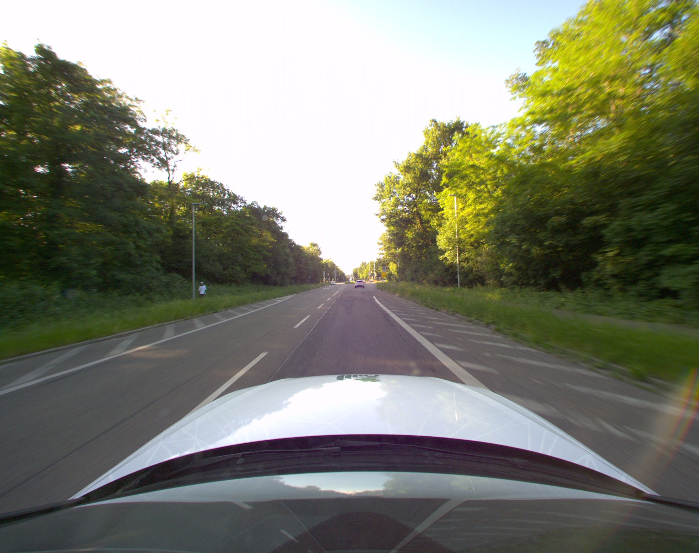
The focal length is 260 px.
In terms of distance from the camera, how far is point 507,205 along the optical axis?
1113 cm

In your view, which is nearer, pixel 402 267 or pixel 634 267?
pixel 634 267

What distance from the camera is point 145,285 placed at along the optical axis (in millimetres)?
19055

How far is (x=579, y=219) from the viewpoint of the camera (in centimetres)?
1036

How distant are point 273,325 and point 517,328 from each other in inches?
310

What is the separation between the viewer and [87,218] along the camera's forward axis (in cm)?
1857

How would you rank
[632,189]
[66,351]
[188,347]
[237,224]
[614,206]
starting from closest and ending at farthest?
[188,347], [66,351], [632,189], [614,206], [237,224]

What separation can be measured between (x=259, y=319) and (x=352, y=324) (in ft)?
15.3

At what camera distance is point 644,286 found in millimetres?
8810

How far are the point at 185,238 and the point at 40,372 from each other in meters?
26.8

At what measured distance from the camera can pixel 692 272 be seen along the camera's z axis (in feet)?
22.6

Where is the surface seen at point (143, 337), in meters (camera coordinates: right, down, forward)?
(-7.13, 2.09, 8.86)

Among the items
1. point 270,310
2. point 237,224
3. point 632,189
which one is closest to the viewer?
point 632,189

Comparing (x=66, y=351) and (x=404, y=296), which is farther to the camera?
(x=404, y=296)

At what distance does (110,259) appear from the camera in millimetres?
16025

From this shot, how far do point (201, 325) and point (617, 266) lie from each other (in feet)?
53.0

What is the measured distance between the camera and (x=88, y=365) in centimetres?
563

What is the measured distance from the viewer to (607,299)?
32.7 feet

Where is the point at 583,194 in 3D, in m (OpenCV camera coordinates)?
(8.23, -2.86, 9.41)

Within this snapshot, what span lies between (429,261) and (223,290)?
79.4 feet

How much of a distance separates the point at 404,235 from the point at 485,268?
21.0m

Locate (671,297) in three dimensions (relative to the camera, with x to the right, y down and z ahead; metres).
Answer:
(9.76, 0.70, 8.05)

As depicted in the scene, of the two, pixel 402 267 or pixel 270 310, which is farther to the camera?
pixel 402 267
